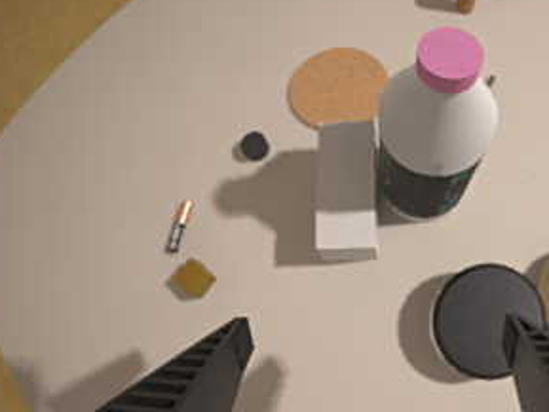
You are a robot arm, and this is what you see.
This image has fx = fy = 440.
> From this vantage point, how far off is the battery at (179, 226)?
37.7cm
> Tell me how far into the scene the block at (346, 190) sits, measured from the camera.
30.7cm
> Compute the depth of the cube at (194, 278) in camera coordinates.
34.7cm
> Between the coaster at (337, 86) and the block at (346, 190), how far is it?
12.4cm
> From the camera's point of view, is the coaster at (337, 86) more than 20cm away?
Yes
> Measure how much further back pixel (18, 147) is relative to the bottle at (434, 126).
27.6cm
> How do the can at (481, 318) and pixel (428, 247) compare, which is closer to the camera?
The can at (481, 318)
